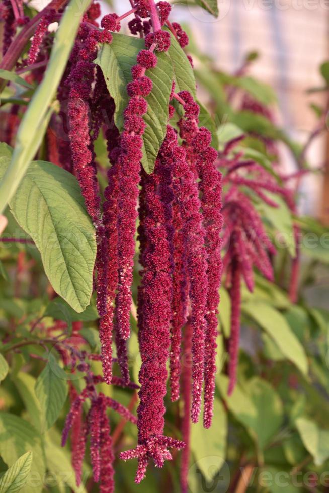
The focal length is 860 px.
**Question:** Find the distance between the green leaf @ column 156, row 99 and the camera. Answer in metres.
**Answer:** 0.757 metres

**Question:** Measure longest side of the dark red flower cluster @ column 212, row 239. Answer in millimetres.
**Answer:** 294 millimetres

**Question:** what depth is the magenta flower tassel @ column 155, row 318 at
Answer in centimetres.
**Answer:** 72.7 centimetres

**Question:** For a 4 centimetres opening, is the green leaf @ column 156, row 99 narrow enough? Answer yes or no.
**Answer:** No

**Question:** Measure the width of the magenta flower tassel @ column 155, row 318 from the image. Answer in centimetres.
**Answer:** 2.4 centimetres

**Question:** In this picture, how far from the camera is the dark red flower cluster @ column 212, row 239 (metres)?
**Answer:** 0.745 metres

